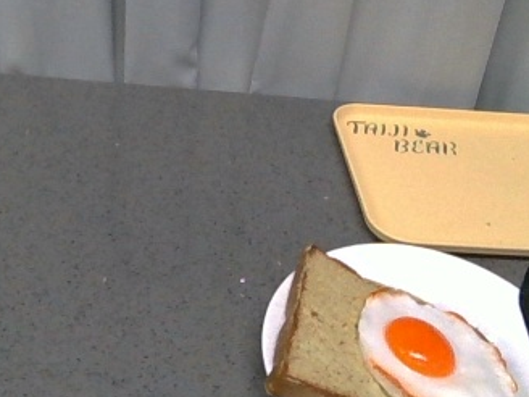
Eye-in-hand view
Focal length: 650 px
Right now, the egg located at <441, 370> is 31.9 centimetres from the gripper tips.
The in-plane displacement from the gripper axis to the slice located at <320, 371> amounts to 6.4 centimetres right and 21.9 centimetres down.
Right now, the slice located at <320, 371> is 28.6 centimetres from the gripper tips.
